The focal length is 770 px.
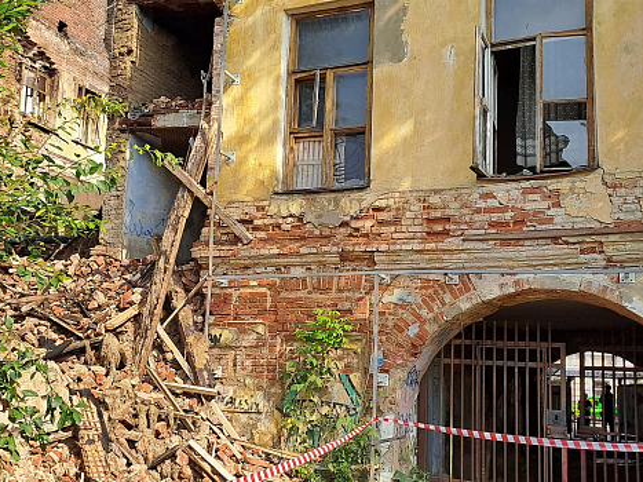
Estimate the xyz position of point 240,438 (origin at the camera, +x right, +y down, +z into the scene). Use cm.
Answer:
(-91, 222, 866)

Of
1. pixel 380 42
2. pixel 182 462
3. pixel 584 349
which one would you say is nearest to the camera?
pixel 182 462

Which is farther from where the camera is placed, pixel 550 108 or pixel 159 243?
pixel 159 243

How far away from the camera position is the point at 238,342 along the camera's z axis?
9.03 m

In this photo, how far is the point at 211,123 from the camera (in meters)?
9.68

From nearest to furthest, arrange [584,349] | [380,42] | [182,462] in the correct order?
[182,462]
[380,42]
[584,349]

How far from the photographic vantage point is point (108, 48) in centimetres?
1407

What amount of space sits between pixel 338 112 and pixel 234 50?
5.22ft

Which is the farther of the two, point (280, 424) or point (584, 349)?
point (584, 349)

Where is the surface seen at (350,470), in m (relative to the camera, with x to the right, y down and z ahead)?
(0.30, 2.38, 7.97)

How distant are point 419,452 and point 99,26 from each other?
37.4 feet

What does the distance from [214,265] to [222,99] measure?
209 cm

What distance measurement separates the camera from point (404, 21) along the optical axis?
888 centimetres

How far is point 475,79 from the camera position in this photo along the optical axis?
26.0 feet

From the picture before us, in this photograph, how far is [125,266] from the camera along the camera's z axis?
1026 centimetres

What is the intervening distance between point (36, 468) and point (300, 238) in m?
3.70

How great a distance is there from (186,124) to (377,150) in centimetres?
469

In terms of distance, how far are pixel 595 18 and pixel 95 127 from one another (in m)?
10.6

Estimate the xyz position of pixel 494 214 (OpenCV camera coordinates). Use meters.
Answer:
(1.83, -0.28, 8.10)

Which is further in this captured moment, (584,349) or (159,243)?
(584,349)

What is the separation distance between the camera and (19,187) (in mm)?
5318

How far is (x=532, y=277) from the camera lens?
25.8 ft

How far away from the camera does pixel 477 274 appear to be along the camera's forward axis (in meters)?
8.11
